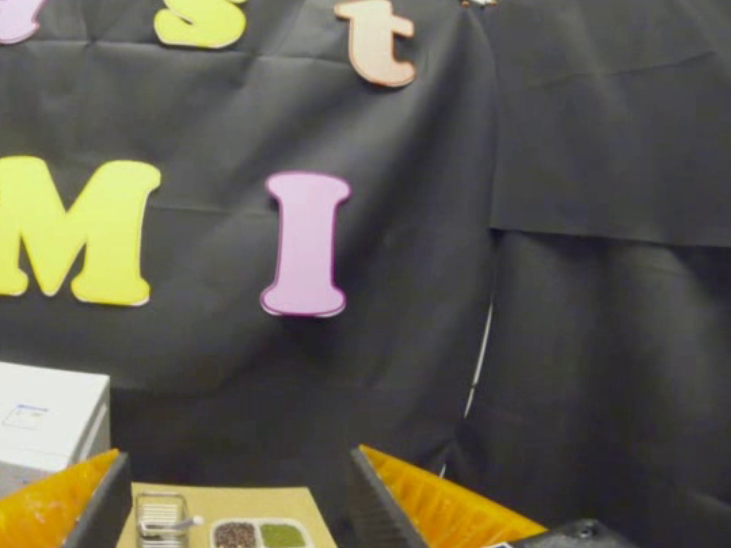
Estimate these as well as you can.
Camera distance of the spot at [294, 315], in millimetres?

about 832 millimetres

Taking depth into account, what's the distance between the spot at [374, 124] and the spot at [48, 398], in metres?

about 0.831 metres

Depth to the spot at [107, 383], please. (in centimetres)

about 57.3 centimetres

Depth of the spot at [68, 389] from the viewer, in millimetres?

about 496 millimetres

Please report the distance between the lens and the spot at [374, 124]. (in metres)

about 0.876 metres

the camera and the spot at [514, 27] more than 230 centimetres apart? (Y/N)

N

